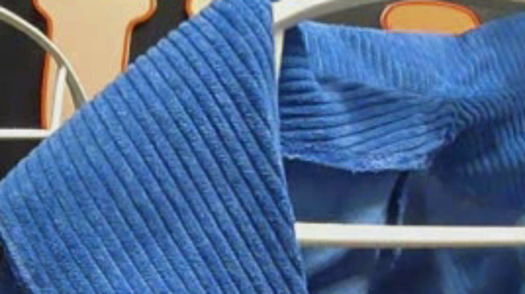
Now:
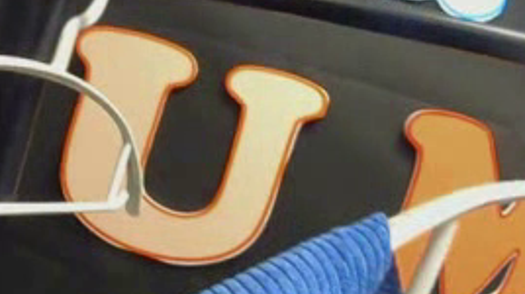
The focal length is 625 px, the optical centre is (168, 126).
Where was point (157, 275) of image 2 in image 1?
hidden
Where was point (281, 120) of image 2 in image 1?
hidden
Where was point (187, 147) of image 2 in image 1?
hidden
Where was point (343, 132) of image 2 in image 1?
hidden
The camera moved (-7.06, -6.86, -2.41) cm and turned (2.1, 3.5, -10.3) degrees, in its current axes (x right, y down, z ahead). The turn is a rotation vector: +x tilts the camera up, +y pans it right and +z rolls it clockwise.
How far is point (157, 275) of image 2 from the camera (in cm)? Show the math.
Same point in image 1: hidden, so can't triangulate
Estimated depth ≈ 82.7 cm
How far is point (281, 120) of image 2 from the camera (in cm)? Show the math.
Same point in image 1: hidden, so can't triangulate
Estimated depth ≈ 80.9 cm
